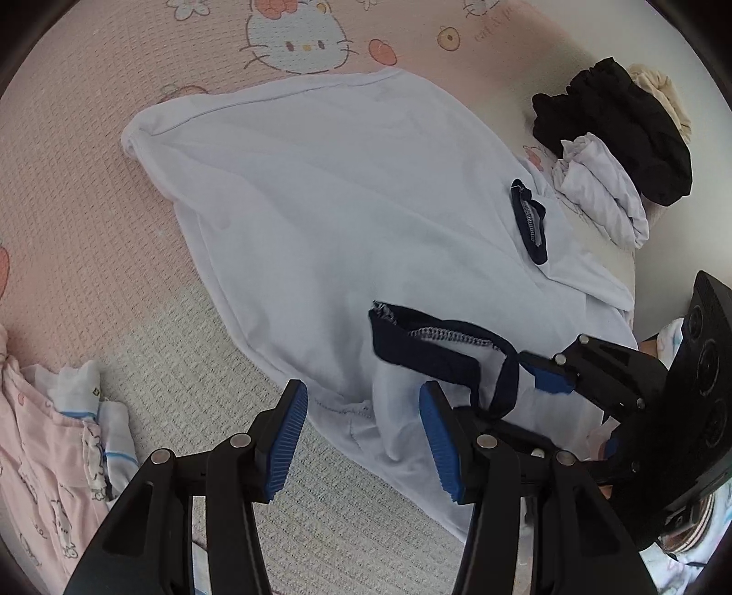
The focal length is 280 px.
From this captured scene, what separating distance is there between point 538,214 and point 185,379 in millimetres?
324

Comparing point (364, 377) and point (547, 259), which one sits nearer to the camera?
point (364, 377)

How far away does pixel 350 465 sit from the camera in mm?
147

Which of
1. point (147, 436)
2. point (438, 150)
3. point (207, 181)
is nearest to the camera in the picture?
point (147, 436)

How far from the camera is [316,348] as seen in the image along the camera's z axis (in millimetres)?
156

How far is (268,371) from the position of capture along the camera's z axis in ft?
0.501

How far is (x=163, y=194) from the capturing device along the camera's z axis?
17.3 cm

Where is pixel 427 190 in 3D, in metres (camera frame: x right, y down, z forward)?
(0.054, -0.100, 0.216)

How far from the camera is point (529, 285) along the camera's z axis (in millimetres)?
193

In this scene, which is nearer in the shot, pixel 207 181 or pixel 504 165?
pixel 207 181

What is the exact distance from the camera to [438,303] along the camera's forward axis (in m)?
0.176

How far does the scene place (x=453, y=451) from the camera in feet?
0.240

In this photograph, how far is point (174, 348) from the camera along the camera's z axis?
0.482ft

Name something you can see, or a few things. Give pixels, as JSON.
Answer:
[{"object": "pink bed sheet", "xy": [82, 196]}, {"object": "white T-shirt", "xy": [347, 219]}]

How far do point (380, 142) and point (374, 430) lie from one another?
9.39 inches

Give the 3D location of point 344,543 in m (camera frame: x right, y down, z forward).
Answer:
(-0.011, 0.142, 0.128)

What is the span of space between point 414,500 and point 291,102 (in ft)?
1.169

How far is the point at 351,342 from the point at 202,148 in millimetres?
202
